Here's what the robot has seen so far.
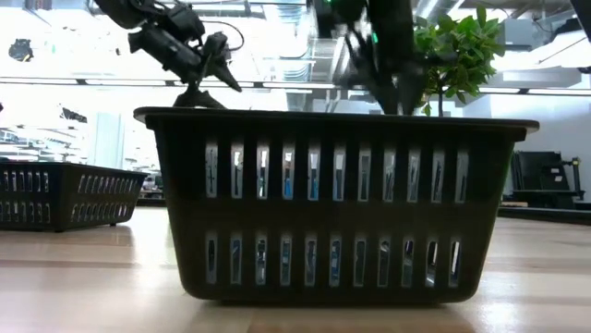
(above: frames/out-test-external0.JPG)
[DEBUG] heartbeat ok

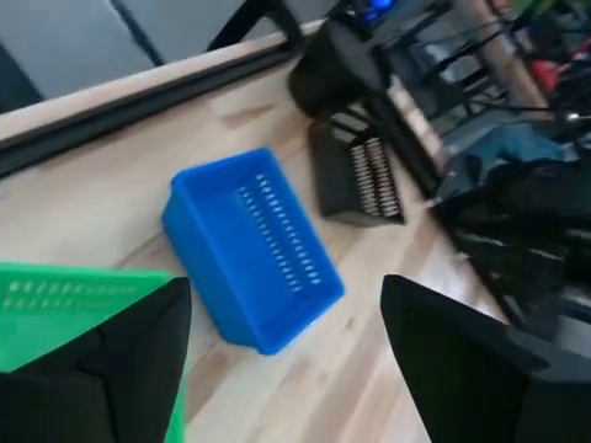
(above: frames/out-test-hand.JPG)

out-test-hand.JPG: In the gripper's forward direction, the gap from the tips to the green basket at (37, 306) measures 5.0 inches.
